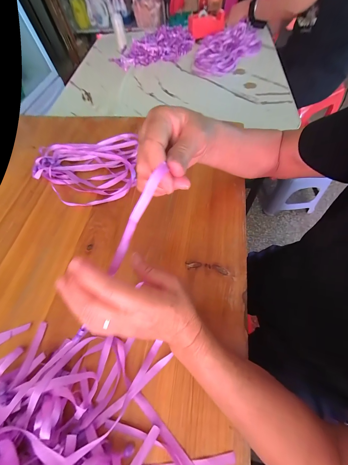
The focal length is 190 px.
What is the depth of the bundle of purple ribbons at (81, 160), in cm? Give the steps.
Edge pixels: (32, 174), (136, 158)
True size: about 23.1 cm
Size in pixels = sqrt((136 - 32)^2 + (174 - 158)^2) = 105 px
Depth = focal length * true size / size in pixels = 190 * 23.1 / 105 = 41.8 cm
